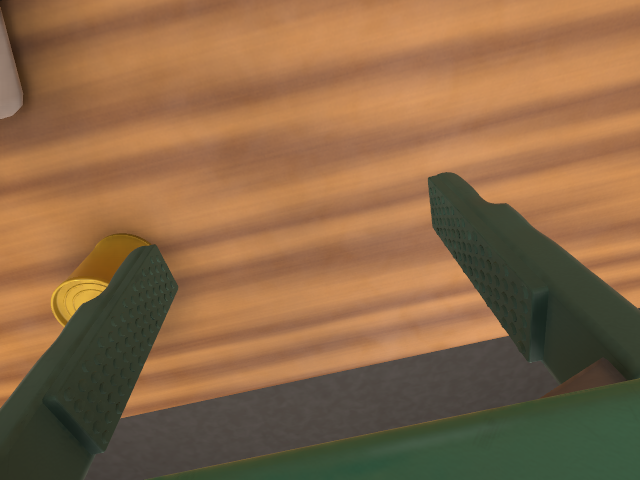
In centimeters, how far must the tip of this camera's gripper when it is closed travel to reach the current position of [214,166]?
14.2

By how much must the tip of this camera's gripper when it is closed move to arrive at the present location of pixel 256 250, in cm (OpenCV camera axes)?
(-4.1, 1.0, 15.1)

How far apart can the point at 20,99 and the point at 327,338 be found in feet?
0.929

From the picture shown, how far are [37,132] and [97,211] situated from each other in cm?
6.1

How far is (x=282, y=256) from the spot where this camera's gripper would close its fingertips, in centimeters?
15.7

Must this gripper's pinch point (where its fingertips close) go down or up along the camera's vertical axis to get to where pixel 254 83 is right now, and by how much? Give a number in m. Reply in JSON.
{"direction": "up", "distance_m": 0.098}

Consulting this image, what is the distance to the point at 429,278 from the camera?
32.1 cm

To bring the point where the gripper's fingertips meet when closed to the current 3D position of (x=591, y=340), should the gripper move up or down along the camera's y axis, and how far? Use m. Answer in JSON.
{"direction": "down", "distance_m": 0.019}

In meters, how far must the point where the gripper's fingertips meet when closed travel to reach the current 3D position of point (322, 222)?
0.143

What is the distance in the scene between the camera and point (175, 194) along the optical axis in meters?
0.270

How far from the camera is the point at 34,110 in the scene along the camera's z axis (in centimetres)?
23.8

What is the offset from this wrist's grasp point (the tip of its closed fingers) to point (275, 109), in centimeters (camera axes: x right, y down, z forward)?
(-2.0, -8.4, 10.0)

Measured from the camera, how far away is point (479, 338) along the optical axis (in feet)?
1.177

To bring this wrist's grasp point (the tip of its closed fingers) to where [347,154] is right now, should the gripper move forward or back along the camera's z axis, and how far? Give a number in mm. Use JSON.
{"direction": "forward", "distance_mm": 118}

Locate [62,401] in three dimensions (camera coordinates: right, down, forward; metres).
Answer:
(-0.058, 0.037, 0.085)

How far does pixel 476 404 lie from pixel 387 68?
5.544 ft

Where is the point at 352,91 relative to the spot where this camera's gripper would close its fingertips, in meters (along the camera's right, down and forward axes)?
(0.030, -0.095, 0.098)

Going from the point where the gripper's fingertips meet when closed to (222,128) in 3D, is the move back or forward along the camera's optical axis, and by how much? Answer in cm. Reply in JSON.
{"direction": "forward", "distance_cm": 10.4}

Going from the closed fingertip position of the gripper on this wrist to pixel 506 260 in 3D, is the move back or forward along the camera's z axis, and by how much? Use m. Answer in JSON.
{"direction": "back", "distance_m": 0.059}

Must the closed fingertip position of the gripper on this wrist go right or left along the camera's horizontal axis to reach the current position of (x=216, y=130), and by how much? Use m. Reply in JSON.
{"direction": "left", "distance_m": 0.060}
